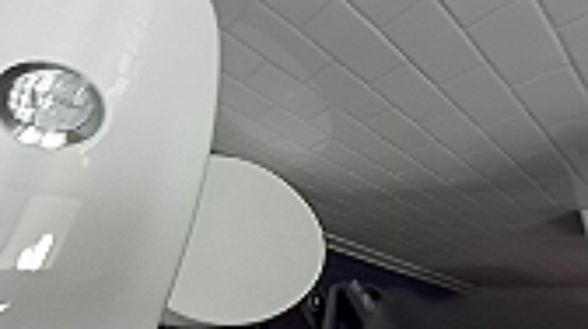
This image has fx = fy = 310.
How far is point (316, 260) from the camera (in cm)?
79.3
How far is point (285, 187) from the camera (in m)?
0.801
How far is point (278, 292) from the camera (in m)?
0.718
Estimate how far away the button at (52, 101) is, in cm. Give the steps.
Physical span ~ 5.3 cm
Endpoints: (52, 64), (52, 145)
Span in pixels = 145 - 64 = 81 px
Distance from the camera = focal length * physical span / span in pixels = 310 * 5.3 / 81 = 20.3 cm
